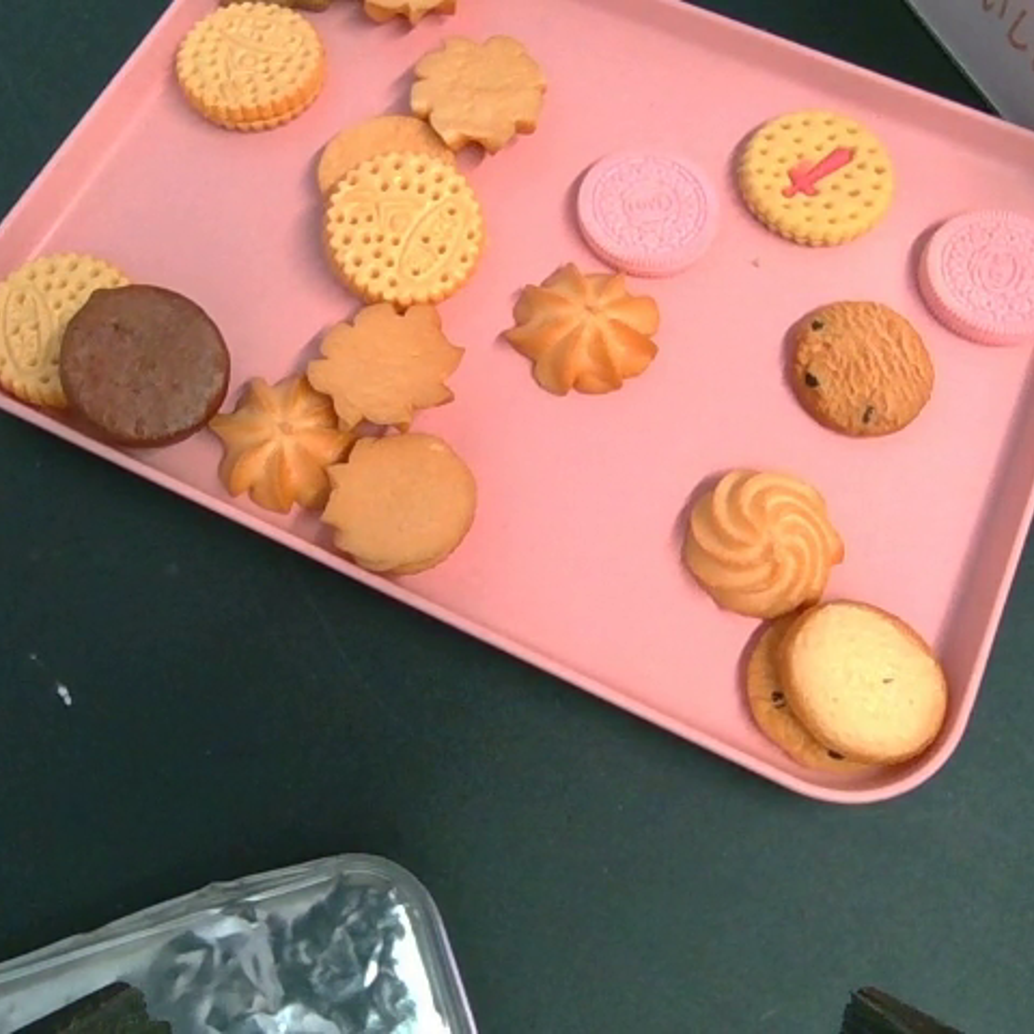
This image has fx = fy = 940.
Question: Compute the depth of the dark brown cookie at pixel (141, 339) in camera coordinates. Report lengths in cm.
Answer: Around 25.3 cm

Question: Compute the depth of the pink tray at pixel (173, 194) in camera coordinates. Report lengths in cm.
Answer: Around 29.7 cm

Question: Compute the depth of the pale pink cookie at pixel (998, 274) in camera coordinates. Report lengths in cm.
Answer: Around 27.9 cm

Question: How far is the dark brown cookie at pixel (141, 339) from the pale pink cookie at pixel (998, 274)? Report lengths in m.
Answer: Around 0.249 m

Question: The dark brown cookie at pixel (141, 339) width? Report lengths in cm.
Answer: Around 4.3 cm

